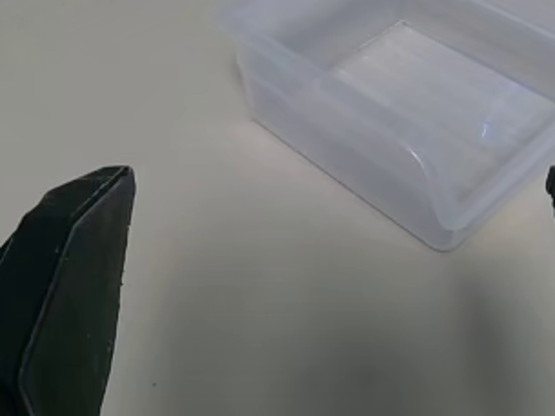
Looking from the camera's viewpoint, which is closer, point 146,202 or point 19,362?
point 19,362

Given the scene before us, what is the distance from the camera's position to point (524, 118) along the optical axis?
0.244 m

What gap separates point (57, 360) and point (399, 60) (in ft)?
0.688

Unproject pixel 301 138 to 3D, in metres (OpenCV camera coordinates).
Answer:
(0.008, -0.023, 0.233)

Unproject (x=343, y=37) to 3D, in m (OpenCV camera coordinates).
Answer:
(0.025, -0.066, 0.271)

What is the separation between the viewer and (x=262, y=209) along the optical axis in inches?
8.72

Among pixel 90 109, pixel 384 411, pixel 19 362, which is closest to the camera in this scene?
pixel 19 362

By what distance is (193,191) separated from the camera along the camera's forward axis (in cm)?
22.8

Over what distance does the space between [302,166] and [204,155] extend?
1.31 inches

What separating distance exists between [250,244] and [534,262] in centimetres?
8.0

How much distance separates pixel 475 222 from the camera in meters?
0.205

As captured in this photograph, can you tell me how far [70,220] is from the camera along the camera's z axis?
0.324 feet

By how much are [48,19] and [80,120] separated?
0.075 meters

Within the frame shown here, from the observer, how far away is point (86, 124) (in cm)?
25.3

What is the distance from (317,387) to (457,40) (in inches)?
6.07

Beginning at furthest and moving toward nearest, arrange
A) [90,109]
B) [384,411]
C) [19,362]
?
1. [90,109]
2. [384,411]
3. [19,362]

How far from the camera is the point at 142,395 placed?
7.13 inches

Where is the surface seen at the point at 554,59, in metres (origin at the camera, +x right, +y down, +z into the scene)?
(0.097, -0.053, 0.249)

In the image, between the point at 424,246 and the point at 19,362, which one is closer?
the point at 19,362

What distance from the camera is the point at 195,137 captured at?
0.245m

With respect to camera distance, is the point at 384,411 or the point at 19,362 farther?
the point at 384,411

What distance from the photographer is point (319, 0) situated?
0.260 m

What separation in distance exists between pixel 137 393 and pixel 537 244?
11.7 cm
